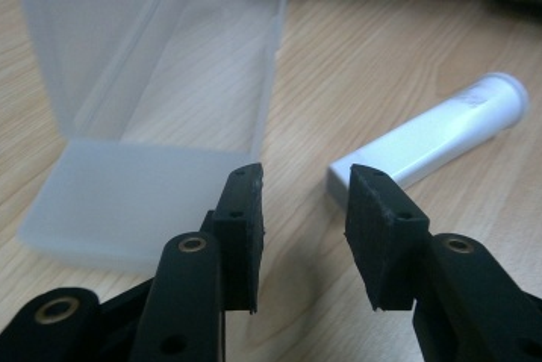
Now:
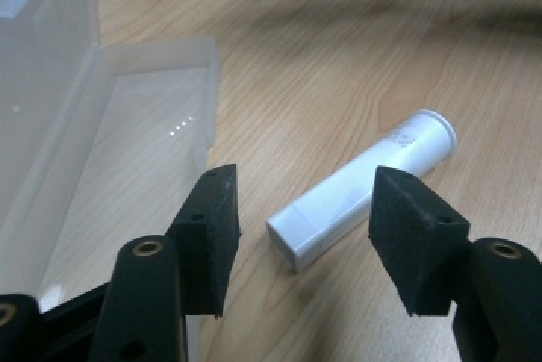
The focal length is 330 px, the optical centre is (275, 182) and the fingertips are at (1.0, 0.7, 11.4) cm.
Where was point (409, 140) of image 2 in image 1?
[479, 100]
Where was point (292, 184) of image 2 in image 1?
[348, 137]
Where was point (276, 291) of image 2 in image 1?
[329, 239]
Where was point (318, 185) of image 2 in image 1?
[373, 142]
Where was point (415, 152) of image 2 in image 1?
[482, 115]
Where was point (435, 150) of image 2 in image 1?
[503, 115]
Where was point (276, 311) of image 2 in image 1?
[330, 256]
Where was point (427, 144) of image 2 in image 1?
[495, 109]
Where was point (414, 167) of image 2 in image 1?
[479, 130]
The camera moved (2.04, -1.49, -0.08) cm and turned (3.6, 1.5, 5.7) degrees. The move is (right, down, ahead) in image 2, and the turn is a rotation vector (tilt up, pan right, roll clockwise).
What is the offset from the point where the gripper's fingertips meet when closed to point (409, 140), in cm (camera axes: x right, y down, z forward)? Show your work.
In image 1: (479, 100)
Lens distortion: small
With the camera's turn undone = (479, 100) rotated by (-3.6, -1.5, -5.7) degrees = (456, 104)
Disparity in x = 456 - 409 = 47 px
Pixels from centre = 456 - 275 = 181 px
Depth = (focal length × move right - pixels from centre × move ahead) / disparity = (330 × 2.04 - 181 × (-0.08)) / 47 = (673.2 - (-14.48)) / 47 = 687.68 / 47 = 14.6 cm
Right of the camera = (x - centre x) × depth / focal length = (409 - 275) × 14.6 / 330 = 5.9 cm
Down from the camera = (y - centre y) × depth / focal length = (140 - 182) × 14.6 / 330 = -1.9 cm
From the fingertips = (right, down, depth) - fingertips = (5.9, -1.9, 14.6) - (1.0, 0.7, 11.4) = (4.9, -2.6, 3.2) cm
Would closing now pinch that exact spot? no
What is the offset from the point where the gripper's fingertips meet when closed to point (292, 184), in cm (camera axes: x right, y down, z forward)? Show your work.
In image 1: (348, 137)
Lens distortion: small
With the camera's turn undone = (348, 137) rotated by (-3.6, -1.5, -5.7) degrees = (335, 152)
Disparity in x = 335 - 292 = 43 px
Pixels from centre = 335 - 275 = 60 px
Depth = (focal length × move right - pixels from centre × move ahead) / disparity = (330 × 2.04 - 60 × (-0.08)) / 43 = (673.2 - (-4.8)) / 43 = 678 / 43 = 15.8 cm
Right of the camera = (x - centre x) × depth / focal length = (292 - 275) × 15.8 / 330 = 0.8 cm
Down from the camera = (y - centre y) × depth / focal length = (184 - 182) × 15.8 / 330 = 0.1 cm
From the fingertips = (right, down, depth) - fingertips = (0.8, 0.1, 15.8) - (1.0, 0.7, 11.4) = (-0.2, -0.6, 4.4) cm
Would closing now pinch that exact spot? no
